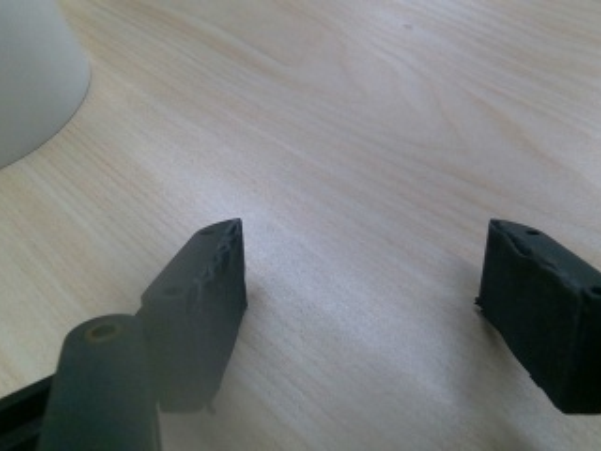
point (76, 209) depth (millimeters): 127
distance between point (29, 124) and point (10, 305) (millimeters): 59
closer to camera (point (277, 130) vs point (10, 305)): point (10, 305)
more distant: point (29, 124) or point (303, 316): point (29, 124)
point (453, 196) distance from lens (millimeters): 120
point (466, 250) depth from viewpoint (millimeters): 111
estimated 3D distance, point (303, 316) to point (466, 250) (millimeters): 49
